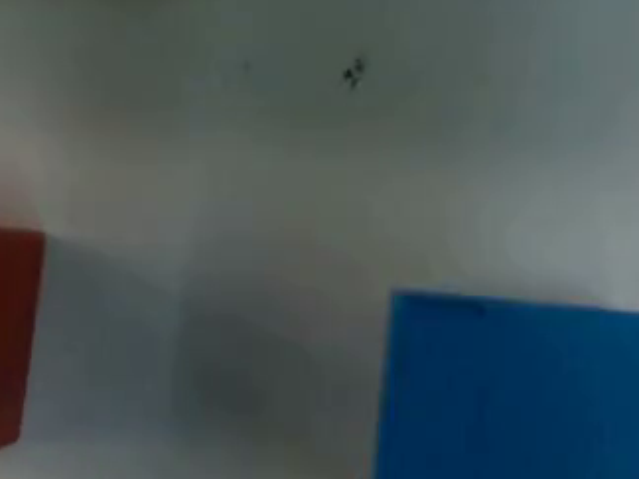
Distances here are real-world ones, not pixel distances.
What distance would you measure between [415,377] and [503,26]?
92mm

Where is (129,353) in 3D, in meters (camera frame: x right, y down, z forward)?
(-0.043, 0.026, 0.271)

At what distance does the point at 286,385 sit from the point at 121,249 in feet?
0.160

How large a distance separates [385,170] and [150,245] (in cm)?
5.6

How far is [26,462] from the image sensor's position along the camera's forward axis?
0.271 meters

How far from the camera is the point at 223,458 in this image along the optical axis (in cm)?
26.9

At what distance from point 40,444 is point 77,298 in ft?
0.112

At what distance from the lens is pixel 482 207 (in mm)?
269

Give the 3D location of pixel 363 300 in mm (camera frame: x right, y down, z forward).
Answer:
(10, 14, 269)

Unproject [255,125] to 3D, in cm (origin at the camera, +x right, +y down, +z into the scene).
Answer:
(-1.5, -2.6, 27.2)

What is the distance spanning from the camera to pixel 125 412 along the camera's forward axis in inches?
10.65

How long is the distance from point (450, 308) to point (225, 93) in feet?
0.275

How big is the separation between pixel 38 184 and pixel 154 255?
0.103 ft

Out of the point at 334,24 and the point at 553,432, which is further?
the point at 334,24

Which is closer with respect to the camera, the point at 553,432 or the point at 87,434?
the point at 553,432

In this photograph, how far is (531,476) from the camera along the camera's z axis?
216 millimetres

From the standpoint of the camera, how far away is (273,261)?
0.888 feet

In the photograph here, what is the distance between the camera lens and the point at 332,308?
0.269 m

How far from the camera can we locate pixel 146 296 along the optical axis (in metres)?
0.271

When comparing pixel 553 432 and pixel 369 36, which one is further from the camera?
pixel 369 36

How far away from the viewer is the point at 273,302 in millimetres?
270
